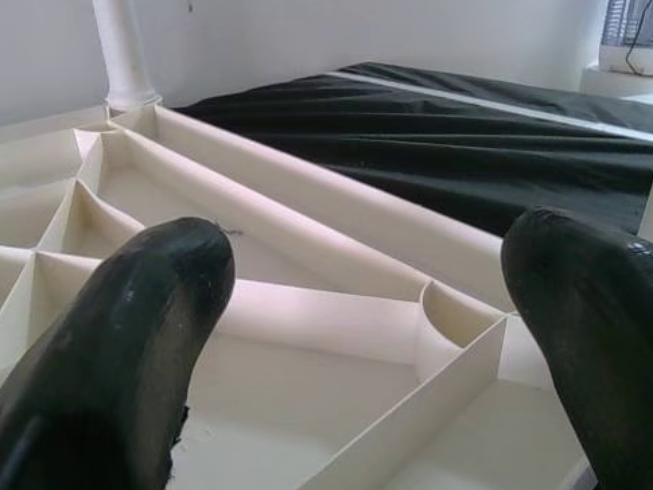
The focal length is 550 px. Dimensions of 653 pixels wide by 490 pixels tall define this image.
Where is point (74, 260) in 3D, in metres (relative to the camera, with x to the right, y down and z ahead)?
(-0.125, 0.008, 0.262)

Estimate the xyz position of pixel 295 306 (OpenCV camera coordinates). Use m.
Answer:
(-0.015, 0.029, 0.259)

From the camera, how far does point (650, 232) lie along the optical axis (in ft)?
0.725

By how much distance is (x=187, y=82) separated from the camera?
56.6 cm

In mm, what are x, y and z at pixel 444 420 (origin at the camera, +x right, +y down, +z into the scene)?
(46, 69, 213)

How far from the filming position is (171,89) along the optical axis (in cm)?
55.0

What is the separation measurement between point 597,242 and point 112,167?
0.468m

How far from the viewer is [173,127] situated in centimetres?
49.1

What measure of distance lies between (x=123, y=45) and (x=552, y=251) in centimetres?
46.2

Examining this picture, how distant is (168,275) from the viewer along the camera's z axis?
7.5 centimetres

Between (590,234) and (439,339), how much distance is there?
0.155 meters

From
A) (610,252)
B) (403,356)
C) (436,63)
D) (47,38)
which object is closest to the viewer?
(610,252)

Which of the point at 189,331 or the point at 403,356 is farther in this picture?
the point at 403,356

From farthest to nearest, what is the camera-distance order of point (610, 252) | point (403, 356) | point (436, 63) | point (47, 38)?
point (436, 63)
point (47, 38)
point (403, 356)
point (610, 252)

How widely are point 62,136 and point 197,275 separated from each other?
45.4 centimetres

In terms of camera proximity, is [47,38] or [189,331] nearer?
[189,331]

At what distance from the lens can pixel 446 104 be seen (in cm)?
65.9

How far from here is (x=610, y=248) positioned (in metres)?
0.074

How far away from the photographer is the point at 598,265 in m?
0.073

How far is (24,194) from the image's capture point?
16.22 inches

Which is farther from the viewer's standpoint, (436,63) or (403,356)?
(436,63)

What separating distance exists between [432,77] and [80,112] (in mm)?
513

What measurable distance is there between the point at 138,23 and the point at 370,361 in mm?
418
